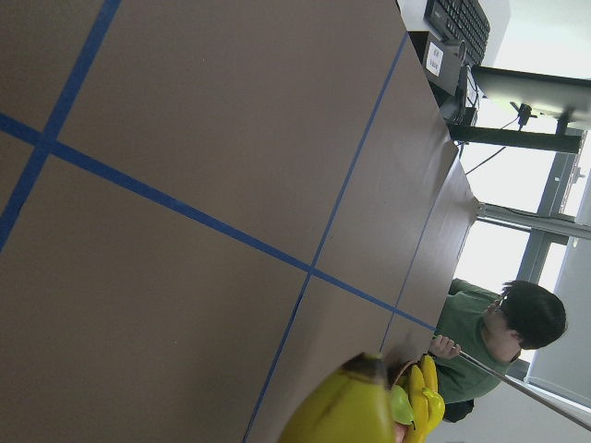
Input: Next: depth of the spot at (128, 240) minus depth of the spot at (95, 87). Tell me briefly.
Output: The spot at (128, 240) is 5.3 cm farther back.
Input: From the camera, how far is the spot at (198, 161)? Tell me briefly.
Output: Around 39.9 cm.
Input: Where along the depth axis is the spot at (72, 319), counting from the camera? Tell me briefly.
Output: It's about 33.7 cm away.
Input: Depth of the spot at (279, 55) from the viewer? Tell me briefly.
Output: Around 45.1 cm.
